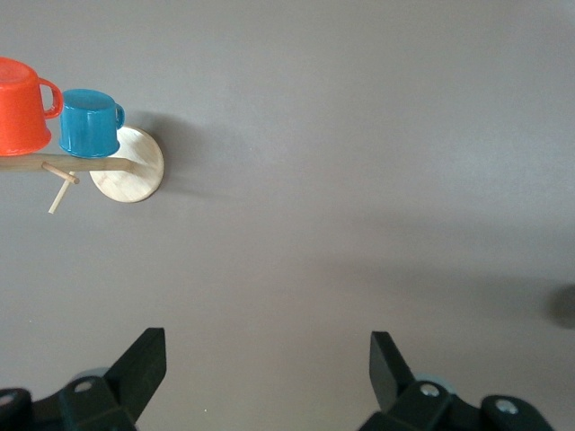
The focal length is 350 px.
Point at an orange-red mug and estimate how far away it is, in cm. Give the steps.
Location: (21, 105)
Edges: (31, 67), (31, 153)
Apparent size = 153 - 67 = 86 px
Physical size ≈ 8.1 cm
Depth = focal length × physical size / apparent size = 350 × 8.1 / 86 = 33.0 cm
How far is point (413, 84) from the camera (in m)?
0.562
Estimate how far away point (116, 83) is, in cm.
58.8
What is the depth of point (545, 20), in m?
0.538
